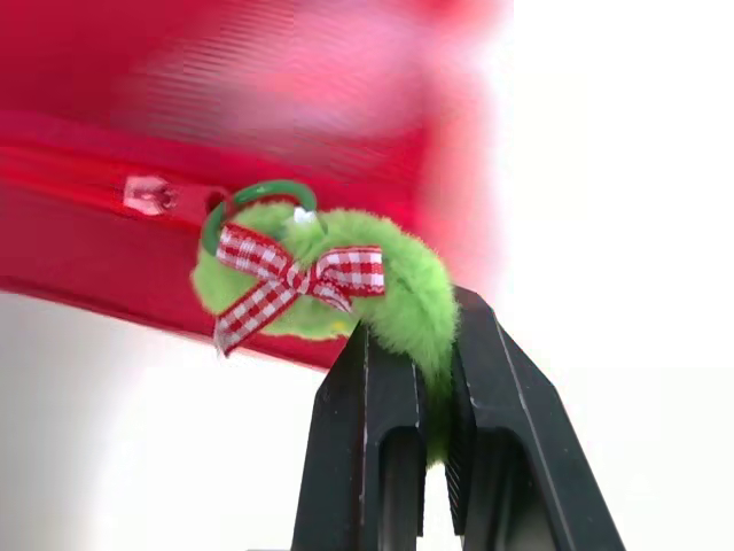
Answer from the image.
**Depth estimate for the surface at x=344, y=246, please. Roughly is fine. Answer in a sentence.**
Measured from the camera, the surface at x=344, y=246 is 8cm away.

**Compare the surface at x=213, y=311 with the surface at x=349, y=269: which one is closer to the camera? Answer in a sentence.**
Of the surface at x=213, y=311 and the surface at x=349, y=269, the lower depth value goes to the surface at x=349, y=269.

**distance camera the surface at x=366, y=307
Roughly is fine. Answer in a sentence.**
The depth at the surface at x=366, y=307 is 7cm.

**So how far away from us is the surface at x=408, y=288 in this picture? Roughly is fine. Answer in a sentence.**
Measured from the camera, the surface at x=408, y=288 is 7cm away.

**Looking at this photo, what's the depth of the surface at x=282, y=186? Roughly is fine. Answer in a sentence.**
The surface at x=282, y=186 has a depth from the camera of 10cm.

**Camera-to-surface at x=459, y=420 range? Roughly is fine. Answer in a sentence.**
The surface at x=459, y=420 lies at roughly 6cm from the camera.

